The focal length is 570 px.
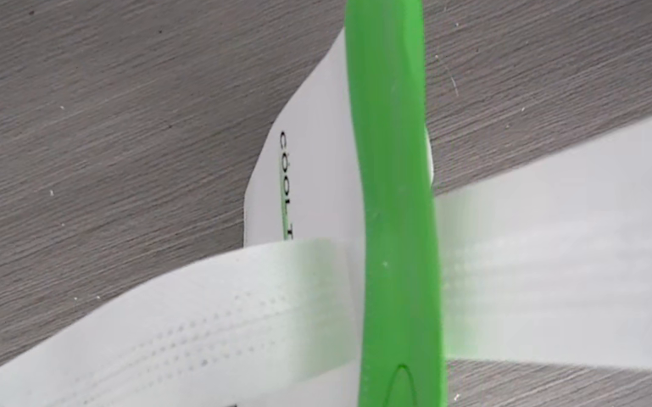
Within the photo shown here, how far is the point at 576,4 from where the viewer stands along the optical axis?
15.75 inches

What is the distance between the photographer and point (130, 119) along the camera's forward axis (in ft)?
1.238

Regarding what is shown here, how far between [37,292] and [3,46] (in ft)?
0.522

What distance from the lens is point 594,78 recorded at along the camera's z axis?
1.280 ft

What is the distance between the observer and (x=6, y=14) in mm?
390

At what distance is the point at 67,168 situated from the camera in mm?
369

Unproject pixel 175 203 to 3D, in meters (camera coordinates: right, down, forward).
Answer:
(-0.098, 0.001, 0.366)

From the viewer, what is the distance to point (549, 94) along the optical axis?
0.387 metres

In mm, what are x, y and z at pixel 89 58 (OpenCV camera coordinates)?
(-160, -90, 386)

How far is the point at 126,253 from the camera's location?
35.9cm

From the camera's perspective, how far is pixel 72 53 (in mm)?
386

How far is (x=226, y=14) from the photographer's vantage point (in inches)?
15.53

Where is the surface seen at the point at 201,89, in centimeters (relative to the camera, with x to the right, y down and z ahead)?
(-8.3, -6.9, 38.3)
